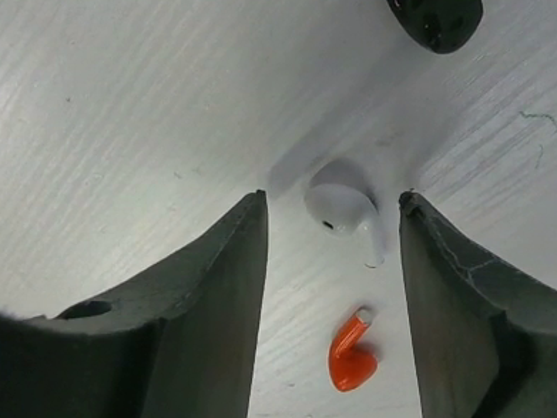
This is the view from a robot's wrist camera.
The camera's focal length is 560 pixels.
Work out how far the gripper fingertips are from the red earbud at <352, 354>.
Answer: around 6.8 cm
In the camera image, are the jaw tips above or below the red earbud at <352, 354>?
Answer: above
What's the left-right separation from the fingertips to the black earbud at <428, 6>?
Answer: 2.0 cm right
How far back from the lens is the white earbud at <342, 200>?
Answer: around 14.9 cm
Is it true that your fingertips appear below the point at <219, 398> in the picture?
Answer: no
